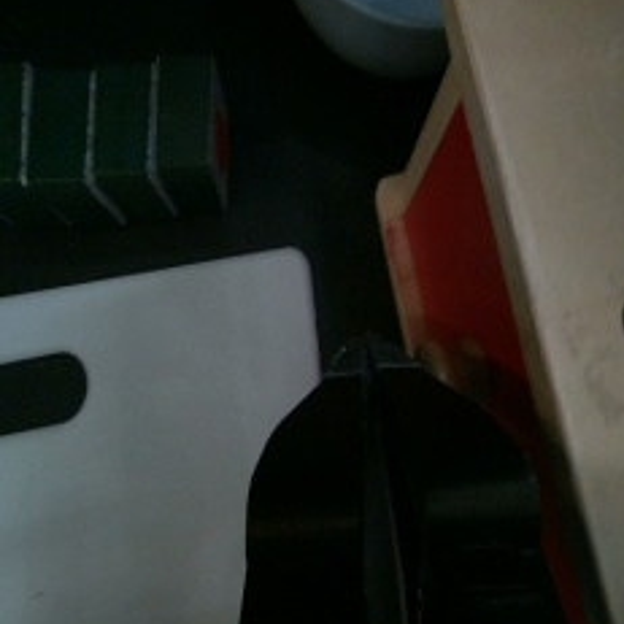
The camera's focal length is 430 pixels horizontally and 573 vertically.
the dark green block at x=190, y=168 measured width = 2 centimeters
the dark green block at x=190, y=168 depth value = 16 centimeters
